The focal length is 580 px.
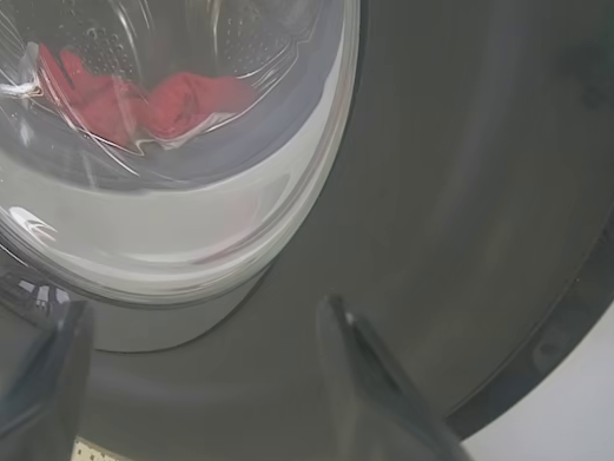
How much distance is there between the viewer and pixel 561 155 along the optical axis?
0.512 feet

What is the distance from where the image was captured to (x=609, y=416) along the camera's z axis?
774mm

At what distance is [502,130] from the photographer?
16.1 cm

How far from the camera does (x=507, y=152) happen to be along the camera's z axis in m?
0.16

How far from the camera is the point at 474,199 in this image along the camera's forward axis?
0.562 feet

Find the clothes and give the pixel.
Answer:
(145, 105)

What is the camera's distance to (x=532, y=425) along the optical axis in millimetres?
735

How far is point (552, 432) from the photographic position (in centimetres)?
73.3

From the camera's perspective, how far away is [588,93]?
0.15m

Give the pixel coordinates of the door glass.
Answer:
(111, 46)

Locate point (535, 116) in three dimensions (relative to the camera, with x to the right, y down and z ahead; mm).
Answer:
(57, -29, 156)
